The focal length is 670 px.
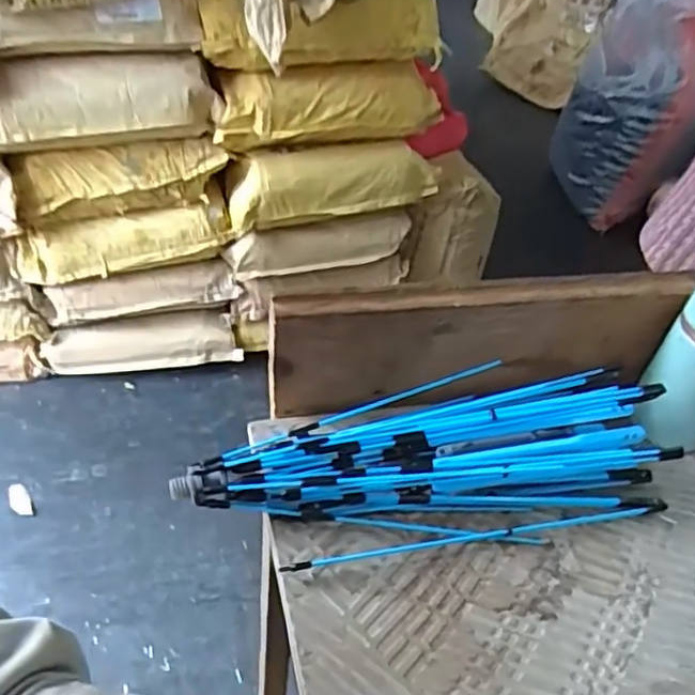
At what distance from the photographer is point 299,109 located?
128.0cm

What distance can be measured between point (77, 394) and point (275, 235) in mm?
543

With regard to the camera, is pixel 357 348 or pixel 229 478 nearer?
pixel 229 478

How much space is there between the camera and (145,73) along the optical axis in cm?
118.3

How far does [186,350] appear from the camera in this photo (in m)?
1.475

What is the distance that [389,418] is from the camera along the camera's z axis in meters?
0.420

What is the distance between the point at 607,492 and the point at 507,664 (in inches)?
5.93

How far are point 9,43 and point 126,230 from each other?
344 mm

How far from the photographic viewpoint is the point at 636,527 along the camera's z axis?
17.20 inches

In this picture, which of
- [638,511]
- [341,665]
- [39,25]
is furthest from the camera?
[39,25]

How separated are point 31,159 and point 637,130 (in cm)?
168.3

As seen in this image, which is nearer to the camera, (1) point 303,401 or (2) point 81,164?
(1) point 303,401

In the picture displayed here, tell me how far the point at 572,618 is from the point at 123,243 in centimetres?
117.2

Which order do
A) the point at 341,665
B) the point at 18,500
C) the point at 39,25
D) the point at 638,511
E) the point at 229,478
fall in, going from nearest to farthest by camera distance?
the point at 341,665 < the point at 229,478 < the point at 638,511 < the point at 39,25 < the point at 18,500

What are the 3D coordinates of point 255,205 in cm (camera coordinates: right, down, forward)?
(-17.9, -26.6, 134.2)

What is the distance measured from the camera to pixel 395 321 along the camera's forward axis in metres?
0.441

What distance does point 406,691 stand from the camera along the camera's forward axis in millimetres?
337

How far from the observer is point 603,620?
38.4 centimetres

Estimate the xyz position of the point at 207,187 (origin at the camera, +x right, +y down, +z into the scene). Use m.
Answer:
(-0.273, -0.303, 1.357)

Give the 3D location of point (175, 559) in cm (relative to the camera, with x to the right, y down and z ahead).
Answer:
(-31.2, 38.8, 118.0)

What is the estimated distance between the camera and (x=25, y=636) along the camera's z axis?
29.1cm

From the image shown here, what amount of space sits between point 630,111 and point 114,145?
5.017ft

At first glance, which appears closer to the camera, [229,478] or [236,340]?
[229,478]
